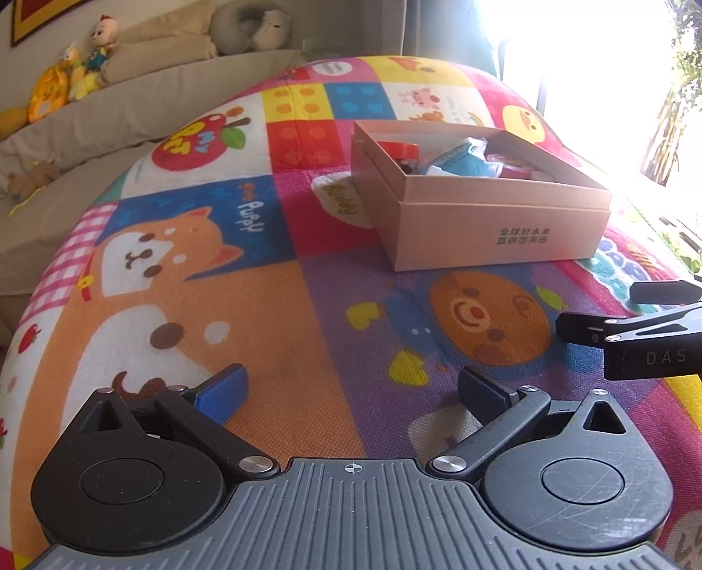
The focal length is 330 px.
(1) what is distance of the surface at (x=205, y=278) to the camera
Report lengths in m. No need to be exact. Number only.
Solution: 0.22
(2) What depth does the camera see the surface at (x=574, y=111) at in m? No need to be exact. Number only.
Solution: 1.86
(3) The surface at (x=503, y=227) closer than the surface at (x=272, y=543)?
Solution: no
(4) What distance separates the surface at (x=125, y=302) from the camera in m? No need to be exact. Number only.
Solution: 0.20
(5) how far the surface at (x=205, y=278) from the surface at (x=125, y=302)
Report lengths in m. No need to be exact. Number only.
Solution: 0.07
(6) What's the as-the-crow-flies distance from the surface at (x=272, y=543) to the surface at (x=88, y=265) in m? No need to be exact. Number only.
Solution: 0.30
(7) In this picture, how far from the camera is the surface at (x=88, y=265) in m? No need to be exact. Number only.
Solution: 0.23
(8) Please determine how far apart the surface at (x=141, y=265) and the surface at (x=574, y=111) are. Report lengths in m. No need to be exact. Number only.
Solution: 2.89
